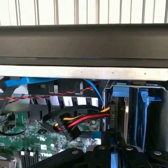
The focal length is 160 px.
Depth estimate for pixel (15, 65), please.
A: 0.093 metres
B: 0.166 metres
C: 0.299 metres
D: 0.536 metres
B
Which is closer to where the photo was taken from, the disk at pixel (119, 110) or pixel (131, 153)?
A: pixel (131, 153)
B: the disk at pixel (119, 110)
A
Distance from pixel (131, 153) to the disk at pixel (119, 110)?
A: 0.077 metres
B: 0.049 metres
A
